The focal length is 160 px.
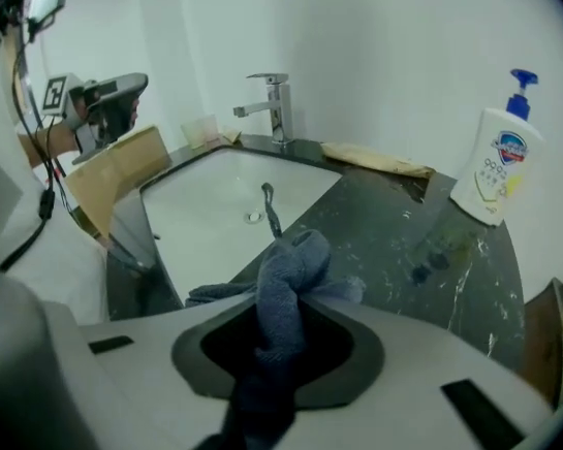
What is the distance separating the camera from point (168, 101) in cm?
47.9

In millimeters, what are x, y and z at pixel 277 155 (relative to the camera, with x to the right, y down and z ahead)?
(-10, -169, 357)

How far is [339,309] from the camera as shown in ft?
0.251

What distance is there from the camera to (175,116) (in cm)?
53.3

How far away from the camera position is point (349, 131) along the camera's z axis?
32.7 cm

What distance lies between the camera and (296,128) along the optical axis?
1.350 ft

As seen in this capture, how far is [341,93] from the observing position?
0.910 feet

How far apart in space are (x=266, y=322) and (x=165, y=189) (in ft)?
1.397

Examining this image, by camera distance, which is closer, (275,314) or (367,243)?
(275,314)

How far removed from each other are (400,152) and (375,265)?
30.6 centimetres

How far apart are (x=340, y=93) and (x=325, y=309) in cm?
41.6

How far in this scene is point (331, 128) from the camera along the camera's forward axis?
35.2cm

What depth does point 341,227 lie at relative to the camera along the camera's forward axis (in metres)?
0.164

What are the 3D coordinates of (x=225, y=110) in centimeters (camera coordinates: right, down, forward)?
(-23.6, -48.3, 54.5)

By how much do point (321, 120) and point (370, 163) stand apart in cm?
20.8

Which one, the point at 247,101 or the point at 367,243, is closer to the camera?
the point at 367,243

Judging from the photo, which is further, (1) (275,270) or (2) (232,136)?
(2) (232,136)

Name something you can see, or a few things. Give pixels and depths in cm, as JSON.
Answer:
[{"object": "faucet", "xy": [275, 104], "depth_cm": 30.5}, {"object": "dark blue cloth", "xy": [292, 278], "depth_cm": 9.5}]
